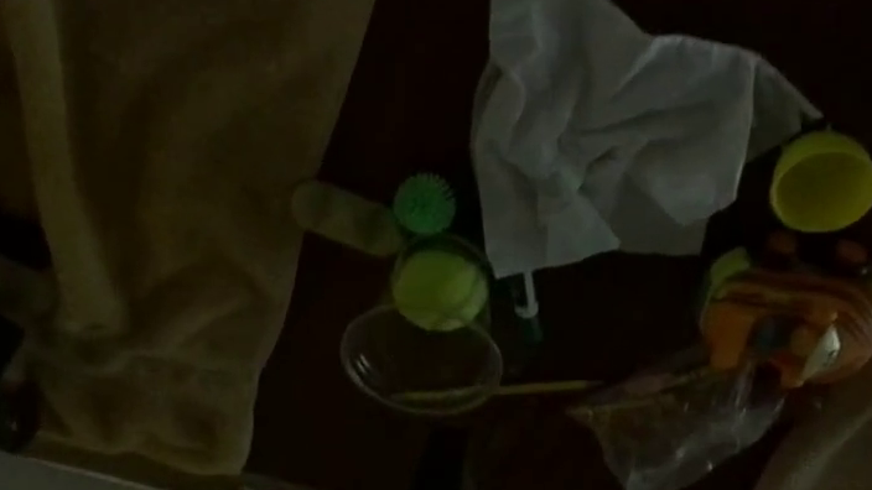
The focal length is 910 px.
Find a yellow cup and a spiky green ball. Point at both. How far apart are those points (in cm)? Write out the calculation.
Yellow cup: at (825, 182), depth ~ 52.2 cm
Spiky green ball: at (426, 203), depth ~ 55.0 cm
Difference in the image plane ~ 23.3 cm
Depth difference = 55.0 - 52.2 = 2.8 cm
Distance = sqrt(difference in the image plane**2 + depth difference**2) = sqrt(23.3**2 + 2.8**2) = 23.5 cm
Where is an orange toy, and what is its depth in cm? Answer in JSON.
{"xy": [798, 311], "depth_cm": 55.8}
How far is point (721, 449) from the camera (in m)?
0.66
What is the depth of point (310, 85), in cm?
51.7
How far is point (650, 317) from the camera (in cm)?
63.7
